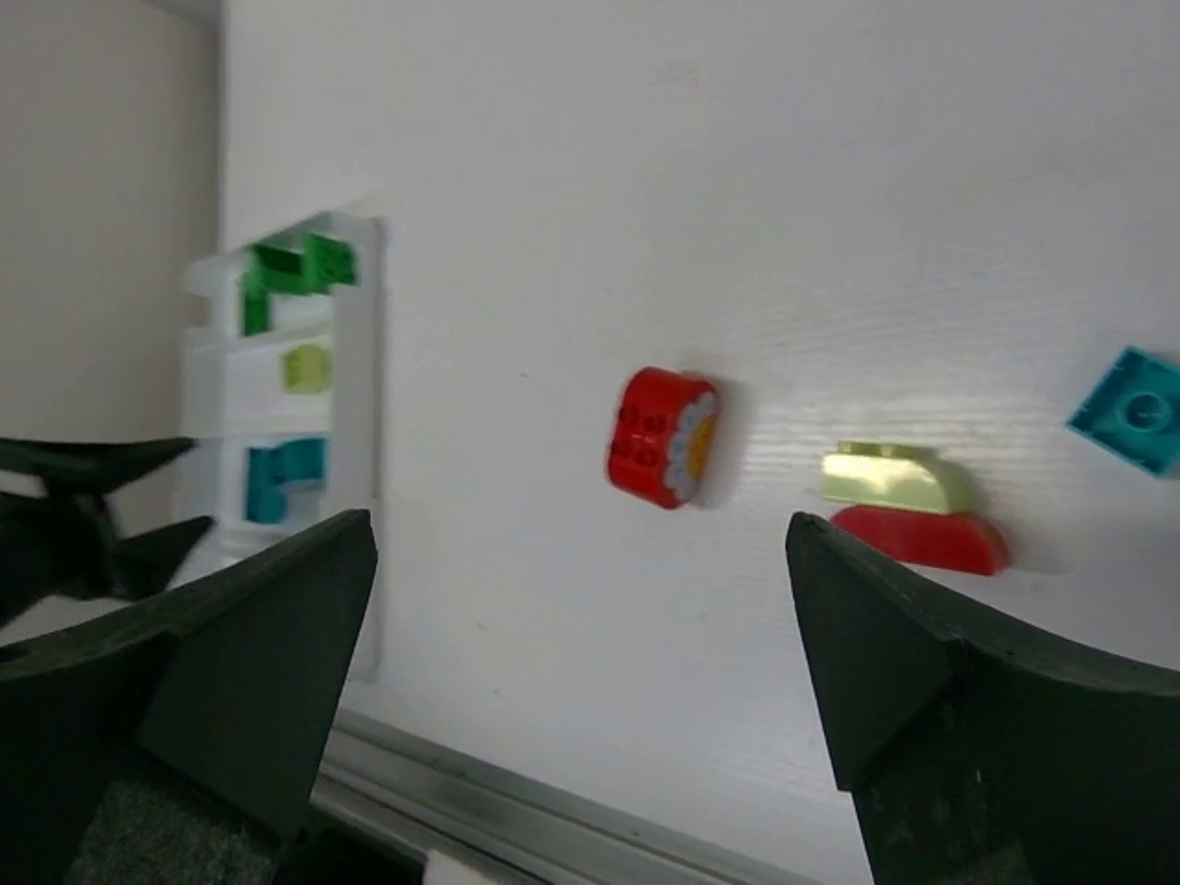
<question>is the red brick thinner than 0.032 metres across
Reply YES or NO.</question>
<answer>NO</answer>
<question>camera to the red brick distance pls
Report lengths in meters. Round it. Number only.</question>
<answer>0.33</answer>
